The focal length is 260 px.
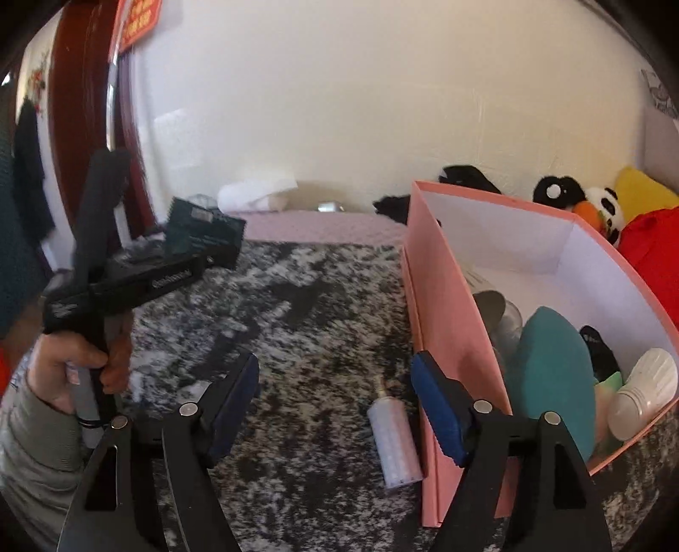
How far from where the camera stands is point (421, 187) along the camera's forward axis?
292 millimetres

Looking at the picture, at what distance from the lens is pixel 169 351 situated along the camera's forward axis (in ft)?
0.83

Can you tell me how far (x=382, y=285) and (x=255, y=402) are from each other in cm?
21.7

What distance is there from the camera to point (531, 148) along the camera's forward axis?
422 millimetres

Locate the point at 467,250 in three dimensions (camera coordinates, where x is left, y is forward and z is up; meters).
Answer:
(-0.191, 0.334, 0.054)

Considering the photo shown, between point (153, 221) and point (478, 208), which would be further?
point (153, 221)

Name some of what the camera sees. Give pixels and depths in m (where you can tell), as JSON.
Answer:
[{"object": "small pale lilac bottle", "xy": [392, 441], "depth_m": 0.159}, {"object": "teal sponge", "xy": [551, 373]}, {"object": "card", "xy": [203, 231], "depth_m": 0.200}, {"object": "pink box", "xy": [441, 288], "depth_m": 0.179}]

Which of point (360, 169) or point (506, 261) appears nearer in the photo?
point (506, 261)

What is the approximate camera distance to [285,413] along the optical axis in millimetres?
203

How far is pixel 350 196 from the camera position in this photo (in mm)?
617

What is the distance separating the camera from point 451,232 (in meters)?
0.32

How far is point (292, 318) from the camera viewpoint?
0.30 meters

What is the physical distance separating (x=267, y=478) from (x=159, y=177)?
90.2cm

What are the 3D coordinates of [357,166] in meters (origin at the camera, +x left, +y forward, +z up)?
(-0.056, 0.567, 0.288)

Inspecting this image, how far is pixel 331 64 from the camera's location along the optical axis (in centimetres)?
42.2

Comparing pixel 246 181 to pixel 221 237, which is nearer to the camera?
pixel 221 237

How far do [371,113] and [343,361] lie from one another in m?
0.52

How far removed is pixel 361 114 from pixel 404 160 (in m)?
0.14
